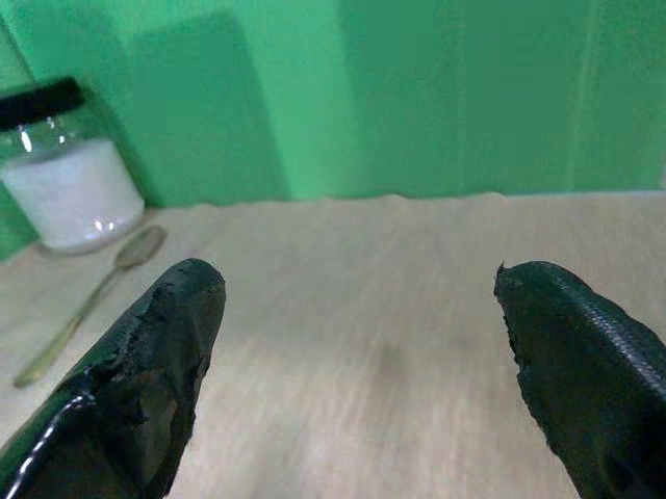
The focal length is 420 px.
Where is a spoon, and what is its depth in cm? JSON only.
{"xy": [87, 301], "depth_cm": 35.3}
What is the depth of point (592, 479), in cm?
6.9
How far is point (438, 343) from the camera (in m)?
0.231
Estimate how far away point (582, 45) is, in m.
0.273
